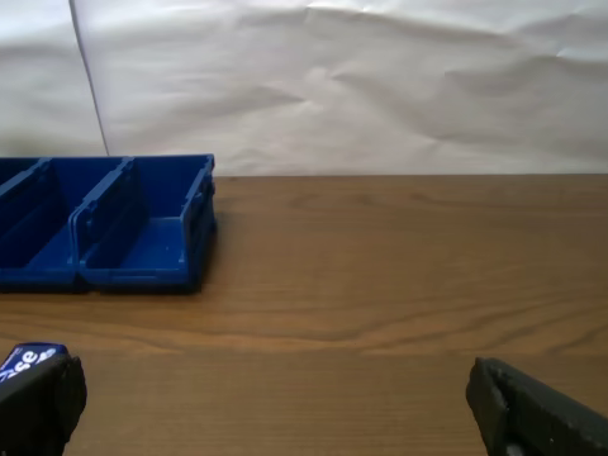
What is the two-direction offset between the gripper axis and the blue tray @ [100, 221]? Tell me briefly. The gripper should go 17.4 centimetres left and 10.2 centimetres down.
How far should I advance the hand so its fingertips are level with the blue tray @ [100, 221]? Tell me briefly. Close to 27.1 centimetres.
